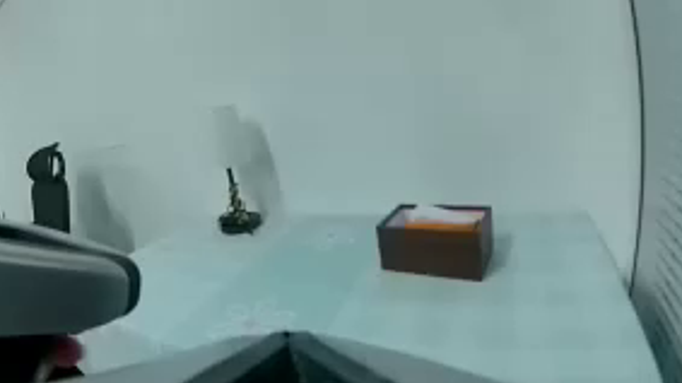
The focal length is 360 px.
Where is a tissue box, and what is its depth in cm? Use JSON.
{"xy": [437, 239], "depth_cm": 62.3}
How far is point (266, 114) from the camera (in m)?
1.093
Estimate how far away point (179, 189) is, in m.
1.339
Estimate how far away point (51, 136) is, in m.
1.735
